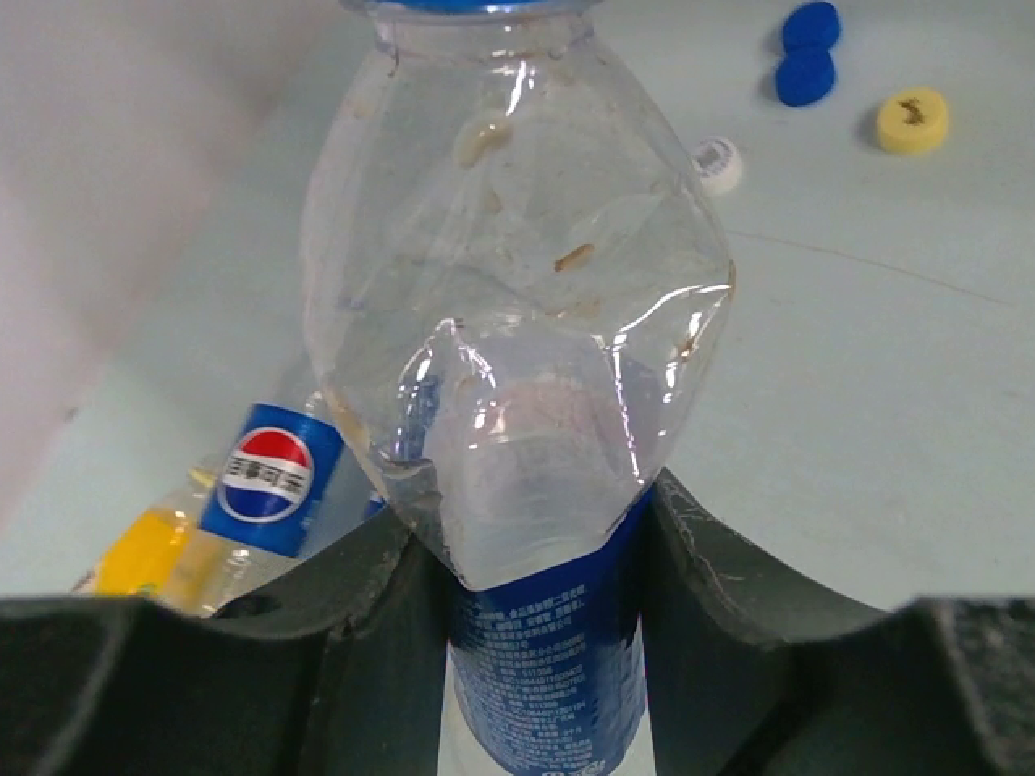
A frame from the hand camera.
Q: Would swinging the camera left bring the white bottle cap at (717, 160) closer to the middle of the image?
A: no
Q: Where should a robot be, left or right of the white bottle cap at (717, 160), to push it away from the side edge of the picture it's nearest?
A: right
